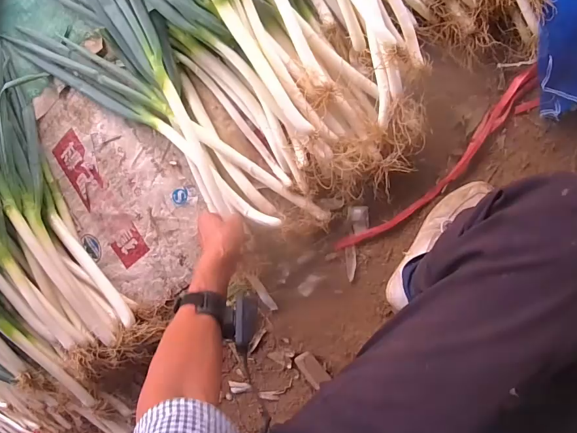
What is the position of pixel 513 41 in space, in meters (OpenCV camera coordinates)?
(0.408, -0.311, 0.594)

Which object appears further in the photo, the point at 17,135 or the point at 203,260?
the point at 17,135

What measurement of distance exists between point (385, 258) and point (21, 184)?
0.747m

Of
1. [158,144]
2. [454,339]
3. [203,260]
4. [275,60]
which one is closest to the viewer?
[454,339]

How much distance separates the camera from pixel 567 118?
611 millimetres

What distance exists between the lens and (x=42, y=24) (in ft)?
2.459

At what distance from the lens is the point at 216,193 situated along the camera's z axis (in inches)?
26.20

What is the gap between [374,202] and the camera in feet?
2.211

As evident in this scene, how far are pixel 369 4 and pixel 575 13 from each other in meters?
0.363

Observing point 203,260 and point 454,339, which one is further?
point 203,260

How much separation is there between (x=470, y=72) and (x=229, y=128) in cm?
43.9

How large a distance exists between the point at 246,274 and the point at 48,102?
602 mm

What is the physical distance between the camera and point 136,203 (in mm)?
767

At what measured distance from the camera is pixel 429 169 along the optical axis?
0.674 m

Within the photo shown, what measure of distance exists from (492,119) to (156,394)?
2.157ft

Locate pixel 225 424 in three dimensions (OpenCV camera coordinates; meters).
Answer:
(-0.056, 0.186, 0.322)

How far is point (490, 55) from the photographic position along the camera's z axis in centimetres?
59.7

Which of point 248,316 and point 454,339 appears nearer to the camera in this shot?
point 454,339

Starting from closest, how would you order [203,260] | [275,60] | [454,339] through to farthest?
1. [454,339]
2. [203,260]
3. [275,60]

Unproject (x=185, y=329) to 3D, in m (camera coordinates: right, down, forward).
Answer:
(-0.114, 0.126, 0.424)

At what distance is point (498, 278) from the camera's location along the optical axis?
10.55 inches

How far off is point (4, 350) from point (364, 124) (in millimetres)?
890

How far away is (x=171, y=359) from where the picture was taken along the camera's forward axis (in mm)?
396
